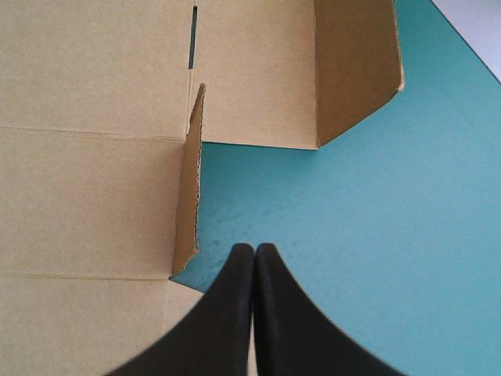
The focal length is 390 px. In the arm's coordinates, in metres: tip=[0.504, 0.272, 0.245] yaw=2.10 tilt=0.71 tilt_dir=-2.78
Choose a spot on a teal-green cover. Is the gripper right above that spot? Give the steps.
Teal-green cover: pixel (376, 234)
Where the gripper would land: (216, 289)
Offset right in the picture ~ 0.115 m
Offset up in the picture ~ 0.043 m
Picture right, in the arm's axes = (cos(yaw), sin(yaw)) = (cos(2.10), sin(2.10)) = (-0.505, 0.863)
Picture up, in the arm's axes = (-sin(yaw), cos(yaw)) = (-0.863, -0.505)
Move = offset right * picture right + offset up * picture up = 0.115 * (-0.505, 0.863) + 0.043 * (-0.863, -0.505) = (-0.095, 0.078) m
Target = tip + move = (0.504, 0.272) + (-0.095, 0.078) = (0.409, 0.350) m
Distance to move = sqrt((-0.095)**2 + 0.078**2) = 0.123 m
Lined up (within 0.02 m)? 0.123 >= 0.02, so no
